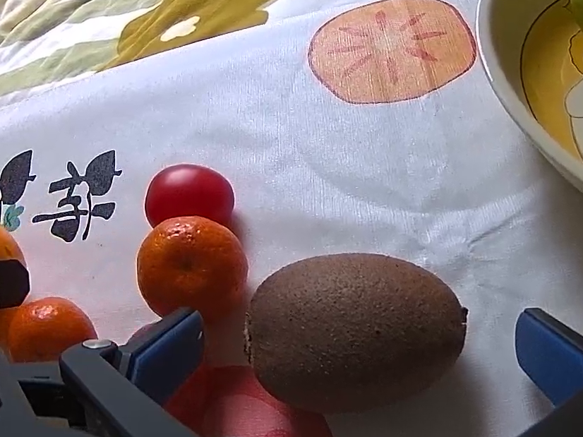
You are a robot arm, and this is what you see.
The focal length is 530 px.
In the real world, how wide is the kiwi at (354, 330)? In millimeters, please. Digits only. 64
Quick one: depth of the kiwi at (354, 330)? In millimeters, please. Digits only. 141
